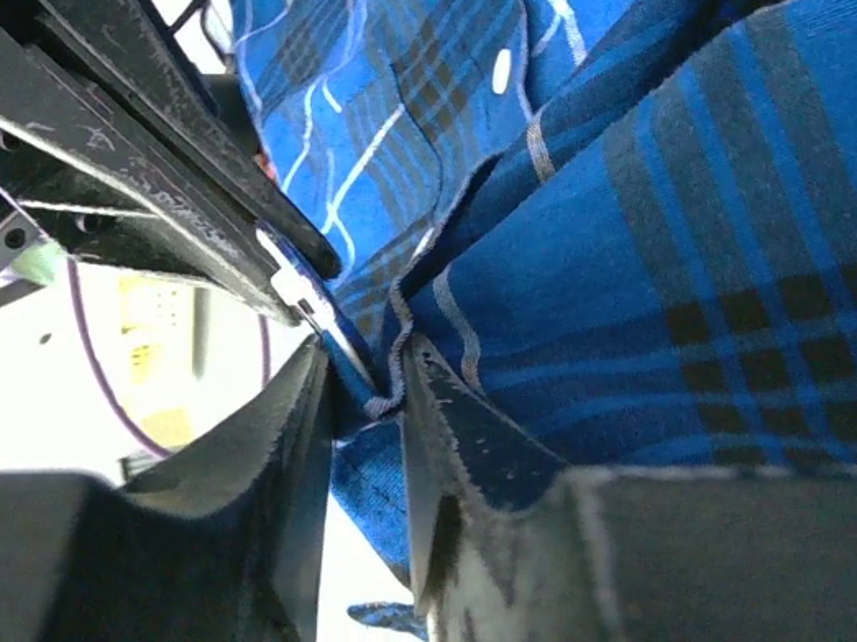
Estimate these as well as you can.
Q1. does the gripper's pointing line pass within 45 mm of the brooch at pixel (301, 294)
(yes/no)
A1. Yes

